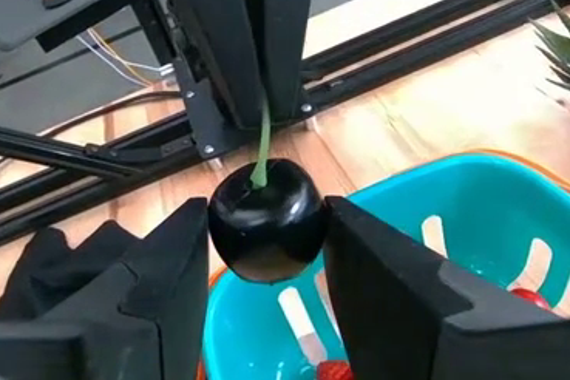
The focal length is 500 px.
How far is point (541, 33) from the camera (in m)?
0.36
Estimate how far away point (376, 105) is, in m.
0.51
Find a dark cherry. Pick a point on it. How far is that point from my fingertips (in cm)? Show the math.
Where the fingertips would meet: at (273, 218), depth ≈ 10.9 cm
Dark cherry: at (268, 221), depth ≈ 9.5 cm
Forward = object depth - fingertip depth = 9.5 - 10.9 = -1.4 cm
Right of the fingertips ≈ -0.2 cm
Down from the fingertips ≈ -0.2 cm
Distance = sqrt(forward^2 + right^2 + down^2) = sqrt((-1.4)^2 + (-0.2)^2 + (-0.2)^2) = 1.4 cm
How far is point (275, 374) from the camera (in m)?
0.33
